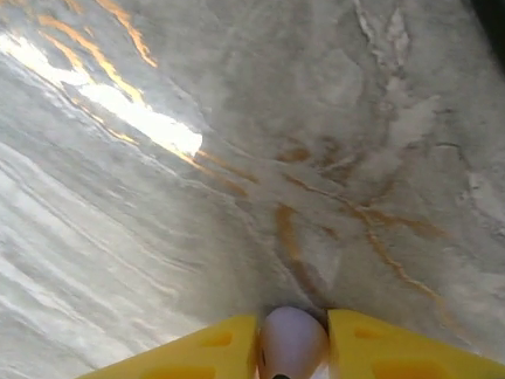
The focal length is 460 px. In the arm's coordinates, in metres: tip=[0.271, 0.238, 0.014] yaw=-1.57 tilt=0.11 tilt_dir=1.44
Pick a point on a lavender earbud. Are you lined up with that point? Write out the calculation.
Lavender earbud: pixel (292, 351)
Going straight down, the gripper lands at: (293, 333)
Offset right in the image ≈ 0.001 m
Offset up in the image ≈ 0.001 m
Image right, in the arm's axes = (cos(yaw), sin(yaw)) = (cos(-1.57), sin(-1.57)) = (0.001, -1.000)
Image up, in the arm's axes = (-sin(yaw), cos(yaw)) = (1.000, 0.001)
Move = offset right · image right + offset up · image up = 0.001 · (0.001, -1.000) + 0.001 · (1.000, 0.001) = (0.001, -0.001) m
New position = tip + move = (0.271, 0.238) + (0.001, -0.001) = (0.272, 0.237) m
Distance to move = √(0.001² + (-0.001)²) = 0.001 m
Lined up (within 0.02 m)? 0.001 < 0.02, so yes
